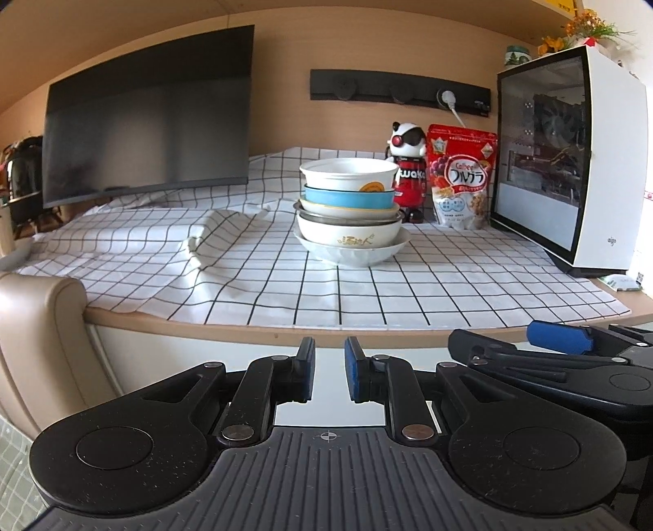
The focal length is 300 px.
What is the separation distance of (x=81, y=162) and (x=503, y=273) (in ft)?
3.562

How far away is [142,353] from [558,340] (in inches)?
16.76

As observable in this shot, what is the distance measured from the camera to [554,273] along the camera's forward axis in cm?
44.6

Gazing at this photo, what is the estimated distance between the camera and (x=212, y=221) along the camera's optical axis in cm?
56.7

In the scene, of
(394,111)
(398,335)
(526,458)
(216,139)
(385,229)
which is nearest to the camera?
(526,458)

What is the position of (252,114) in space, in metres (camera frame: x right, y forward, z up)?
(-0.204, 0.723, 0.414)

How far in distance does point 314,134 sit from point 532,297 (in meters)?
0.635

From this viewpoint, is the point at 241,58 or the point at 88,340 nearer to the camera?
the point at 88,340

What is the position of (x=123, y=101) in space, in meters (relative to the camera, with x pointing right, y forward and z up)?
(-0.563, 0.598, 0.459)

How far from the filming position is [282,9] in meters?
0.605

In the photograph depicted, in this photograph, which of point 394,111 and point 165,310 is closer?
point 165,310

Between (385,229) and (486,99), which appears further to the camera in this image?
(486,99)

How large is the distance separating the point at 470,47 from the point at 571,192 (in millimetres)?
527

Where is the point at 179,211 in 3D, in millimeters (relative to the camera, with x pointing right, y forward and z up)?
(-327, 601, 128)

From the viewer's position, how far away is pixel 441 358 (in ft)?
1.014

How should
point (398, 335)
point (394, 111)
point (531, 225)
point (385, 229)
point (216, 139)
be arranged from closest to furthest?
point (398, 335) → point (385, 229) → point (531, 225) → point (216, 139) → point (394, 111)

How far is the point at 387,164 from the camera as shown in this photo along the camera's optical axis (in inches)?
17.83

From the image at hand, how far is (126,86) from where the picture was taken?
587mm

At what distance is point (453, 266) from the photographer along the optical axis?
46.6 centimetres

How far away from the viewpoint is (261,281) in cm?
40.8

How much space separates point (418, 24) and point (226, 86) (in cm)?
54.2

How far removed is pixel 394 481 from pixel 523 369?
0.080 meters

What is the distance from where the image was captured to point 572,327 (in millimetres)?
148
